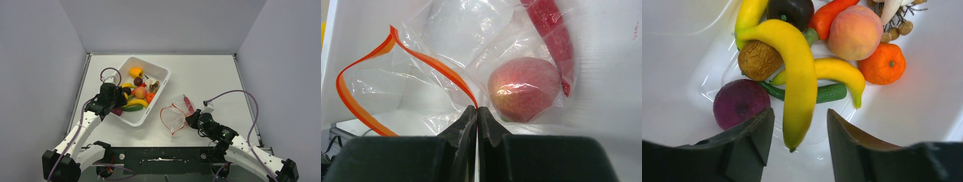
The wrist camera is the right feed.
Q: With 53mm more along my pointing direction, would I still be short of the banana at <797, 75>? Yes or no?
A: No.
